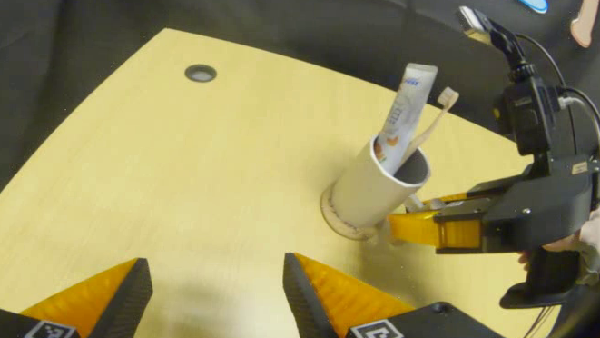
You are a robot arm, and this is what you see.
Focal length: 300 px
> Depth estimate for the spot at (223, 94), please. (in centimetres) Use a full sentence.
The distance from the camera to the spot at (223, 94) is 47.6 cm.
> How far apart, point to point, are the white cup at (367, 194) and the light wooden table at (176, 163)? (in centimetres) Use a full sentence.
From the white cup at (367, 194) to the light wooden table at (176, 163) it is 25.3 cm.
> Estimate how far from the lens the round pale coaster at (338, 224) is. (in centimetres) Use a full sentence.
Seen from the camera, the round pale coaster at (338, 224) lies at a depth of 38.9 cm.
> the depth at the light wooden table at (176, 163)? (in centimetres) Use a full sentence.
The camera sees the light wooden table at (176, 163) at a depth of 36.4 cm.
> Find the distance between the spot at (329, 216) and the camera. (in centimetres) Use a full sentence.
The distance from the camera to the spot at (329, 216) is 39.5 cm.
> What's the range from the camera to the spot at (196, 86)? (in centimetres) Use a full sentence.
The estimated depth of the spot at (196, 86) from the camera is 46.6 cm.
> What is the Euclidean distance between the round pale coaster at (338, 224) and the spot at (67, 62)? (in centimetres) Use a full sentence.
The real-world distance between the round pale coaster at (338, 224) and the spot at (67, 62) is approximately 95.1 cm.
